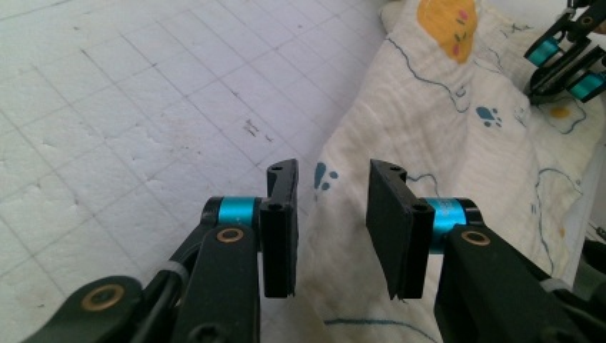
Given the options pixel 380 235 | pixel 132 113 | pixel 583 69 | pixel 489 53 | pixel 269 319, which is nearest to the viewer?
pixel 380 235

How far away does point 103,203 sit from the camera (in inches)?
4.46

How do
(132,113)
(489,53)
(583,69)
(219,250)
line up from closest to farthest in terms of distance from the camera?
(219,250) < (132,113) < (583,69) < (489,53)

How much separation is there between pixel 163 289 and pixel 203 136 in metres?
0.090

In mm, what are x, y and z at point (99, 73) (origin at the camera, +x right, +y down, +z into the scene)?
(-91, -44, 138)

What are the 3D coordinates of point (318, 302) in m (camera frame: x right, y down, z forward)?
(0.005, 0.041, 0.098)

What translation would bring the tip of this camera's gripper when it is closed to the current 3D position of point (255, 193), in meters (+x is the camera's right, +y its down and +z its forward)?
(-0.030, 0.002, 0.017)

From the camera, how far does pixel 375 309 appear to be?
0.098m

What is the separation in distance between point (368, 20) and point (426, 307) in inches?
7.25

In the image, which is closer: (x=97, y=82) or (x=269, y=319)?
(x=269, y=319)

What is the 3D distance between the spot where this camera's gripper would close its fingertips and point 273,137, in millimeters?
46

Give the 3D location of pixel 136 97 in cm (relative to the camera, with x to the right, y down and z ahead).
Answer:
(-7.4, -3.3, 13.7)

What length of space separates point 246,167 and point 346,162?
0.047m

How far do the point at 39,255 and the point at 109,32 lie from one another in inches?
4.23

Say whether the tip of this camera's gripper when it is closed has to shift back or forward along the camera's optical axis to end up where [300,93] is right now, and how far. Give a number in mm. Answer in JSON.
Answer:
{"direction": "forward", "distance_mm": 50}

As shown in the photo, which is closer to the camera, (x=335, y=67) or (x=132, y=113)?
(x=132, y=113)

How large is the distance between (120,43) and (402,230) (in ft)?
0.506

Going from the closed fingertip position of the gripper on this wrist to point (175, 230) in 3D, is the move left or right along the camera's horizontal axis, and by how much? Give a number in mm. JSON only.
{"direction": "left", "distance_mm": 57}

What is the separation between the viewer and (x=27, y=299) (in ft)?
0.311

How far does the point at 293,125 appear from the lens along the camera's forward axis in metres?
0.153

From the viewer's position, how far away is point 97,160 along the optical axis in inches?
4.71

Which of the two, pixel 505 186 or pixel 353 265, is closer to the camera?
pixel 353 265

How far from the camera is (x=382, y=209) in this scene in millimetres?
87

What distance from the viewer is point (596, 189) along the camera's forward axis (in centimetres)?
19.3

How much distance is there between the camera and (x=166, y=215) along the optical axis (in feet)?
0.384

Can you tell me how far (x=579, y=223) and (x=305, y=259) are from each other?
6.76 inches

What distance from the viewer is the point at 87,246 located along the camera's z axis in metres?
0.106
